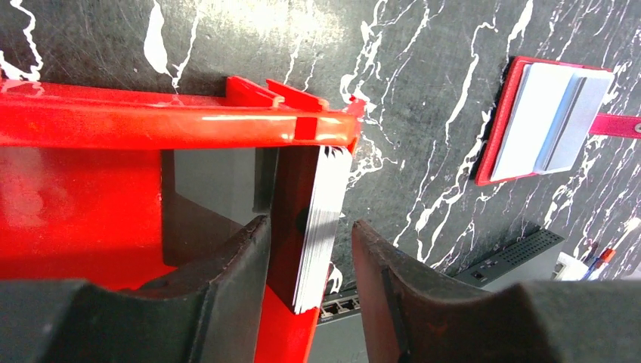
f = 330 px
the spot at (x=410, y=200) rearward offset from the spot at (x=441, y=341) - 0.205 meters
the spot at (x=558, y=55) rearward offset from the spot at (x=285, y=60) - 0.103 meters
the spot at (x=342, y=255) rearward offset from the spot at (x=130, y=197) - 0.091 meters
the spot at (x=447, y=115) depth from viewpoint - 0.234 meters
